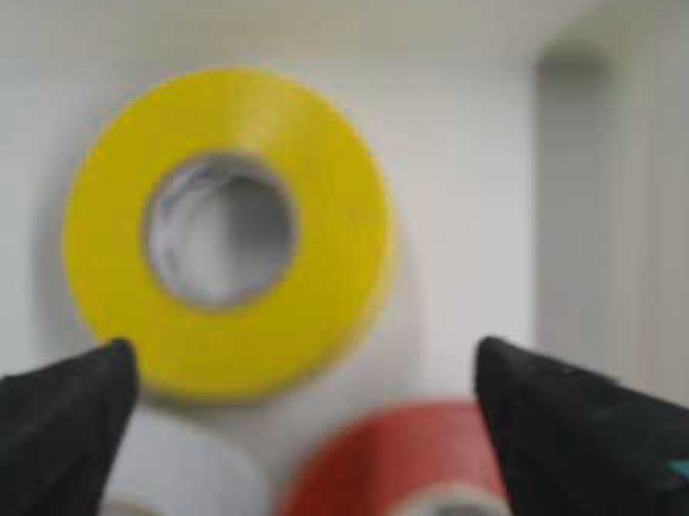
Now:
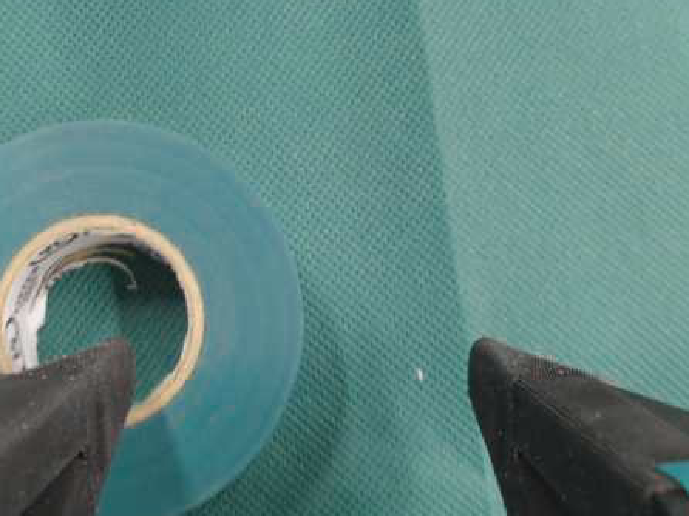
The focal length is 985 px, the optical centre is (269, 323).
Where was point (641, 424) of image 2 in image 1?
on the gripper
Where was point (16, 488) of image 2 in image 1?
on the gripper
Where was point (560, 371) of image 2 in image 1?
on the gripper
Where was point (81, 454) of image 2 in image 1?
on the gripper
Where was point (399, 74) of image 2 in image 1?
out of view
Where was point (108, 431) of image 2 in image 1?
on the gripper
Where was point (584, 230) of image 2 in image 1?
out of view
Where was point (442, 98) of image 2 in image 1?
out of view
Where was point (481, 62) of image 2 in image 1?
out of view
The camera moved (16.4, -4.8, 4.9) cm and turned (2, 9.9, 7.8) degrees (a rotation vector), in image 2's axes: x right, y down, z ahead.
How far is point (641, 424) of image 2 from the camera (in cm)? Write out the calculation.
In image 1: it moves with the camera, so can't triangulate
Estimated depth ≈ 11.3 cm
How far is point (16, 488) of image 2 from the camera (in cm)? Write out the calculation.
In image 1: it moves with the camera, so can't triangulate
Estimated depth ≈ 11.9 cm
